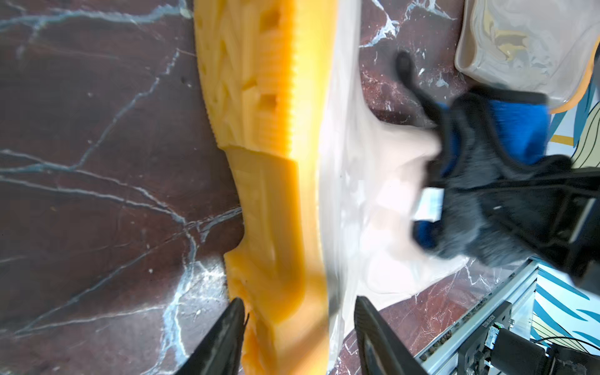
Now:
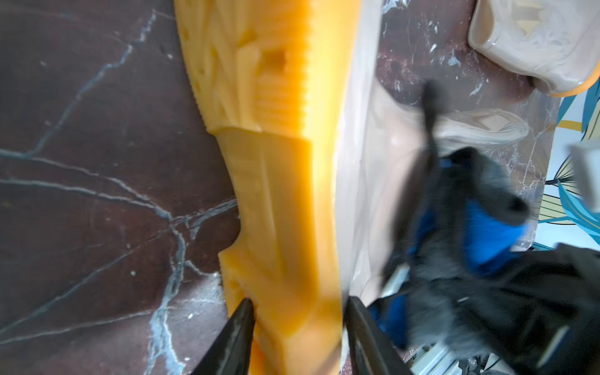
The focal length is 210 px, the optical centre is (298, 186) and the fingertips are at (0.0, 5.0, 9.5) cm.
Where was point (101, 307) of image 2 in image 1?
[122, 300]
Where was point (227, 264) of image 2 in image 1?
[231, 263]
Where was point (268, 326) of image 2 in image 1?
[264, 316]
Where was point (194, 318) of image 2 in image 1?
[201, 314]
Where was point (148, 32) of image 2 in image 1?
[172, 66]
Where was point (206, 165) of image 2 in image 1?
[216, 176]
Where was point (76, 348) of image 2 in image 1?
[100, 336]
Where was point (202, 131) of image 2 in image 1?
[214, 147]
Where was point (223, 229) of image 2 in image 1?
[229, 233]
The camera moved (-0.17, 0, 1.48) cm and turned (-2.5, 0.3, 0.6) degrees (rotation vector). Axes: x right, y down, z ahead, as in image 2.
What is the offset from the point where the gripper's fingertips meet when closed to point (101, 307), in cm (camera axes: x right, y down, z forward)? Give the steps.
In image 1: (122, 300)
Lens distortion: small
With the camera's turn undone = (122, 300) rotated by (2.5, -0.3, -0.6) degrees = (125, 291)
Shift in x = 125 - 101 = 24 px
Pixels from centre = 125 - 298 = -173 px
Depth = (focal length · move right - pixels from centre · move ahead) / shift = (210 · (-0.17) - (-173) · 1.48) / 24 = (-35.7 - (-256.04)) / 24 = 220.34 / 24 = 9.2 cm
Right of the camera ≈ -8.7 cm
Down from the camera ≈ 5.0 cm
From the fingertips = (right, down, depth) - fingertips = (-8.7, 5.0, 9.2) - (0.0, 5.0, 9.5) = (-8.7, 0.0, -0.3) cm
Between the fingers? no
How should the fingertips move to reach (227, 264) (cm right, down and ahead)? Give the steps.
In image 1: (231, 263)
Lens distortion: small
With the camera's turn undone = (231, 263) rotated by (2.5, -0.3, -0.6) degrees = (232, 254)
Shift in y = 254 - 264 = -10 px
Pixels from centre = 254 - 186 = 68 px
Depth = (focal length · move down - pixels from centre · move ahead) / shift = (210 · 0 - 68 · 1.48) / (-10) = (0 - 100.64) / (-10) = -100.64 / (-10) = 10.1 cm
Right of the camera ≈ -3.4 cm
Down from the camera ≈ 3.5 cm
From the fingertips = (right, down, depth) - fingertips = (-3.4, 3.5, 10.1) - (0.0, 5.0, 9.5) = (-3.4, -1.5, 0.6) cm
Between the fingers? maybe
